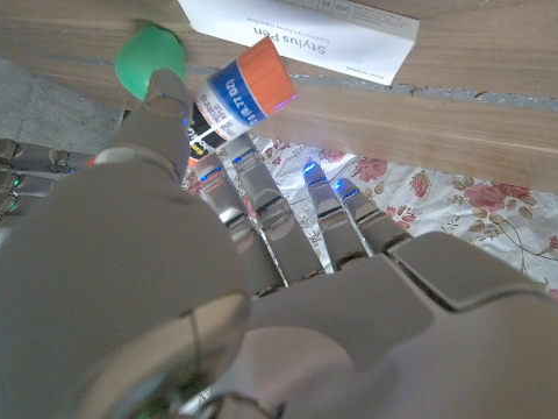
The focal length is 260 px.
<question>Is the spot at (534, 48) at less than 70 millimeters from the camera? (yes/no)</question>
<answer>no</answer>
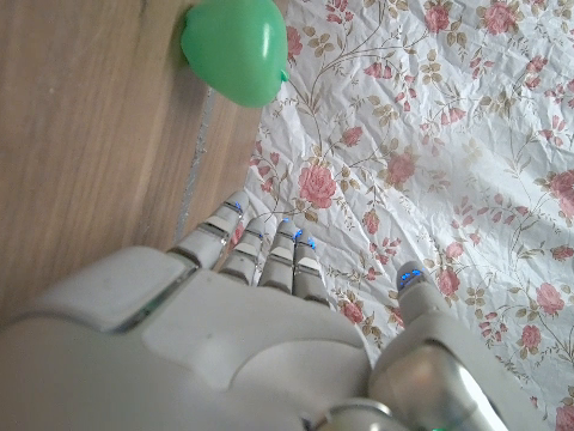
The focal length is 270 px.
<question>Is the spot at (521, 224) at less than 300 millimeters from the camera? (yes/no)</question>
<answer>no</answer>
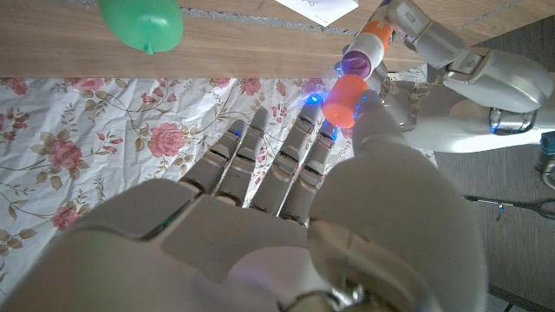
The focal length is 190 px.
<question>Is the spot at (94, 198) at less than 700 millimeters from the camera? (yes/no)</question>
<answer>yes</answer>
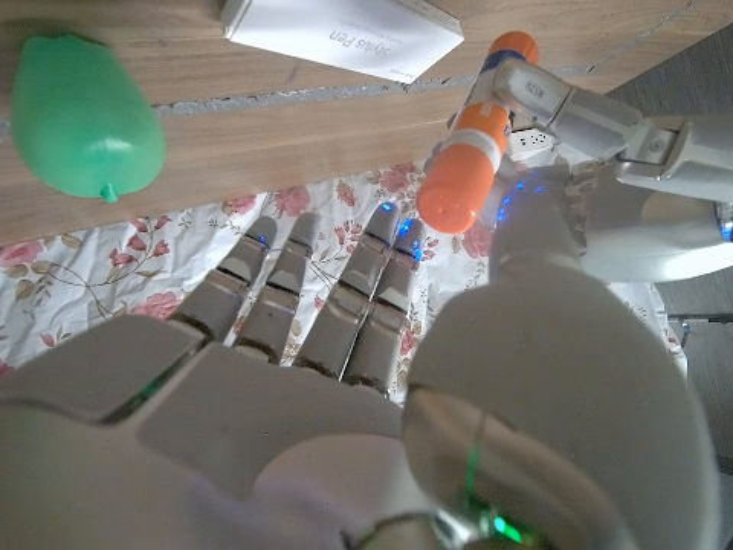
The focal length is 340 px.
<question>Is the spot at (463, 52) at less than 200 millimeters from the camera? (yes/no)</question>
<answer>no</answer>
